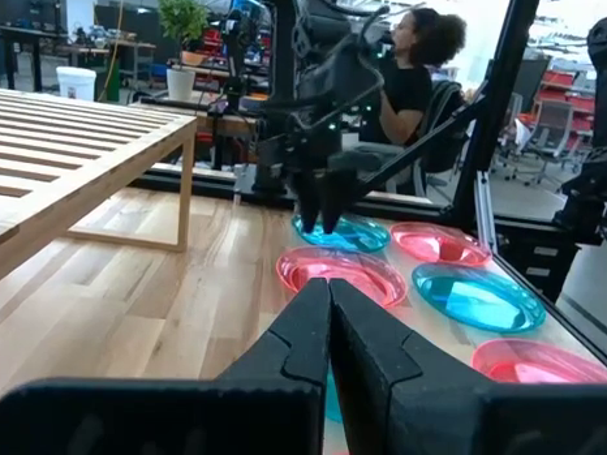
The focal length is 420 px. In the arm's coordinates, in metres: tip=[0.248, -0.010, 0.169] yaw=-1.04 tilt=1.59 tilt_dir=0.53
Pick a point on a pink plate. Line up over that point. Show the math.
Pink plate: at (306, 264)
Spot straight below the gripper: below the picture
Error right in the picture ≈ 0.029 m
Error up in the picture ≈ 0.413 m
Picture right, in the arm's axes = (cos(yaw), sin(yaw)) = (cos(-1.04), sin(-1.04)) = (0.506, -0.862)
Picture up, in the arm's axes = (-sin(yaw), cos(yaw)) = (0.862, 0.506)
Move = error right × picture right + error up × picture up = 0.029 × (0.506, -0.862) + 0.413 × (0.862, 0.506) = (0.371, 0.184) m
Target = tip + move = (0.248, -0.010) + (0.371, 0.184) = (0.619, 0.174) m
Distance to move = √(0.371² + 0.184²) = 0.414 m
Lined up before moving (within 0.02 m)? 0.414 ≥ 0.02, so no
